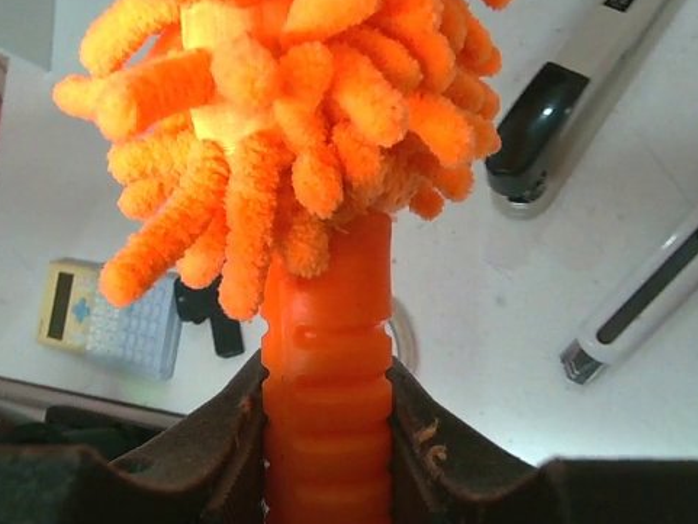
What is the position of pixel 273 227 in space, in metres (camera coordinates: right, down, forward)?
(-0.012, -0.005, 0.090)

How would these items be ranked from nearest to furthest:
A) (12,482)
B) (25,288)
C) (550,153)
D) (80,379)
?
(12,482), (550,153), (80,379), (25,288)

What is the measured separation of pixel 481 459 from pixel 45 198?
581 mm

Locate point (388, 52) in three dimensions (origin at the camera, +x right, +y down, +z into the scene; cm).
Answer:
(0.6, -3.1, 8.7)

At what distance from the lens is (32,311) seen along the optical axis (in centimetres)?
54.3

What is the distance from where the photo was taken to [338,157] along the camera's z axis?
0.291 feet

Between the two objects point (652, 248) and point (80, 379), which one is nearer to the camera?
point (652, 248)

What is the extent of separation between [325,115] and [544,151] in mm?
230

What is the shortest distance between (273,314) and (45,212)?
535mm

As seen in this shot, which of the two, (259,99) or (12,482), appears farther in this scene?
(259,99)

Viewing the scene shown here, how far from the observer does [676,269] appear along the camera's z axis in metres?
0.293

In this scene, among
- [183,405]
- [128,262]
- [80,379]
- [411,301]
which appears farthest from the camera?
[80,379]

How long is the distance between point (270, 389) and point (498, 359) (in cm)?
25.5

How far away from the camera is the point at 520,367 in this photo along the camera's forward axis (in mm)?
330

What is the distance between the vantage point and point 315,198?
0.085 m

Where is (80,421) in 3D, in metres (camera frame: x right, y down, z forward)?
(-0.227, 0.135, 0.471)

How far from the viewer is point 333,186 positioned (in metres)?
0.085

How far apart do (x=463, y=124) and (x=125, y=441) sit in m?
0.417

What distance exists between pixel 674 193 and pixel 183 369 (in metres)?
0.353

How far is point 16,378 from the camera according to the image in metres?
0.540

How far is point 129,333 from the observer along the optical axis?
1.488ft

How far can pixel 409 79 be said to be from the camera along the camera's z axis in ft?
0.290

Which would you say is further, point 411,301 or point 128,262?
point 411,301
